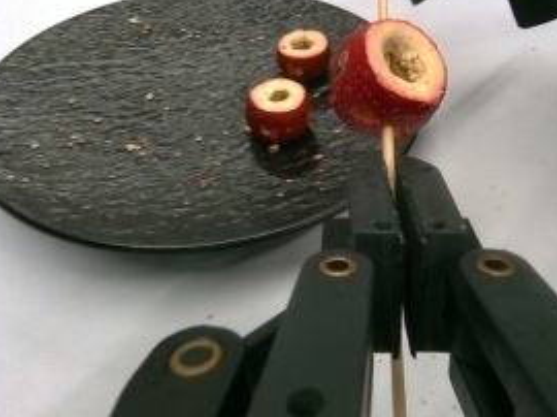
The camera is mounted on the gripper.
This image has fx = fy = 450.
1. Work out how far the plate near x=114, y=153 is from the smaller cored red fruit near x=279, y=102. Use a full sentence.
Taking depth into account, the plate near x=114, y=153 and the smaller cored red fruit near x=279, y=102 are 75 millimetres apart.
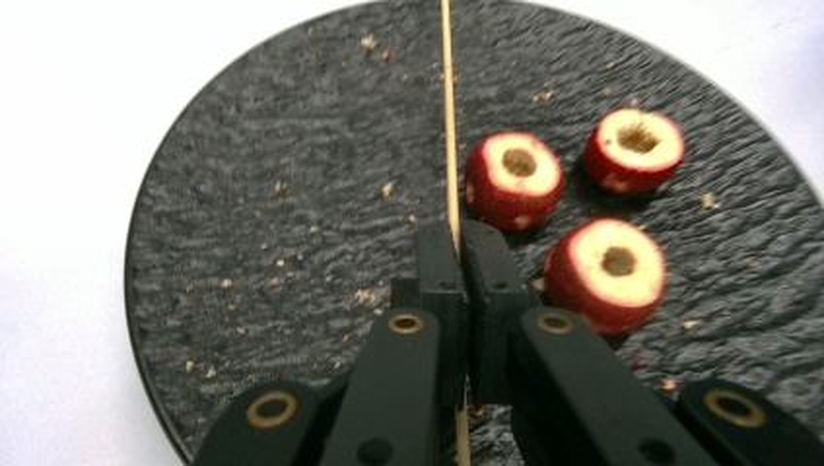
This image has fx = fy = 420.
2. Work out how far the thin wooden skewer near x=461, y=416 is from the smaller cored red fruit near x=514, y=175. Use a full sentence.
Taking depth into account, the thin wooden skewer near x=461, y=416 and the smaller cored red fruit near x=514, y=175 are 71 millimetres apart.
